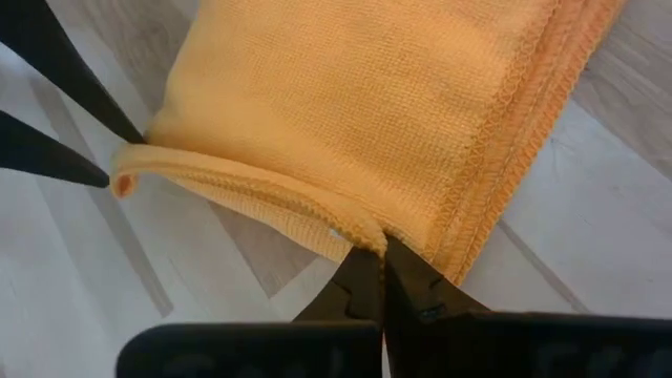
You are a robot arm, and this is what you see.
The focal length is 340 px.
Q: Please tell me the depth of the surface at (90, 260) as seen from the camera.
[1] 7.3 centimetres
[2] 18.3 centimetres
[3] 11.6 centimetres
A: [2]
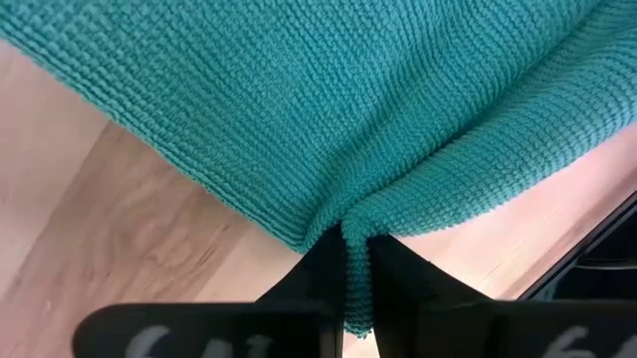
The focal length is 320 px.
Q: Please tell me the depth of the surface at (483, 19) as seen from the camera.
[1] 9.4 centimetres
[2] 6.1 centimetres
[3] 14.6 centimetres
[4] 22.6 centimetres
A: [1]
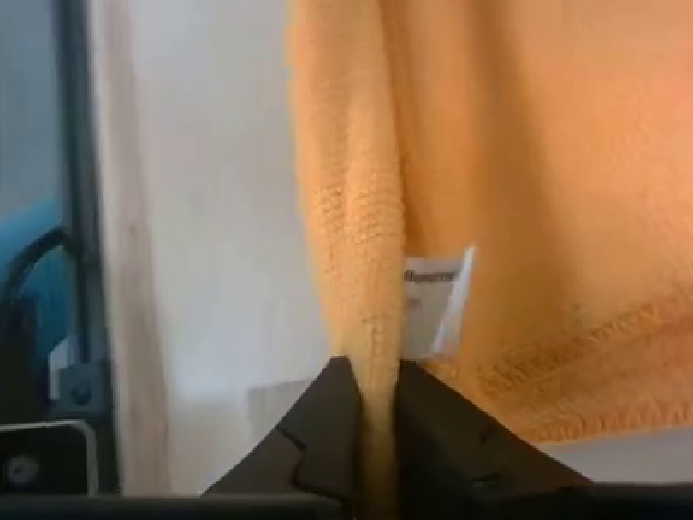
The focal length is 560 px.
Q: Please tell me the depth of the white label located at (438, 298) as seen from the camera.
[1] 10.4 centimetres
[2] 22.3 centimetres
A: [1]
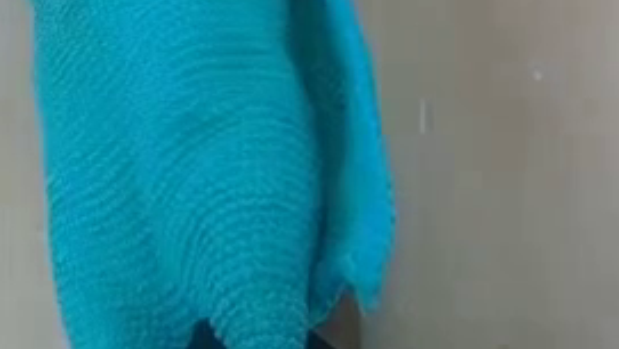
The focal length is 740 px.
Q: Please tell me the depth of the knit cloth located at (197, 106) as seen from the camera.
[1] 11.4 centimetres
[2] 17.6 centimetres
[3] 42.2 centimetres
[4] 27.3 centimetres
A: [1]
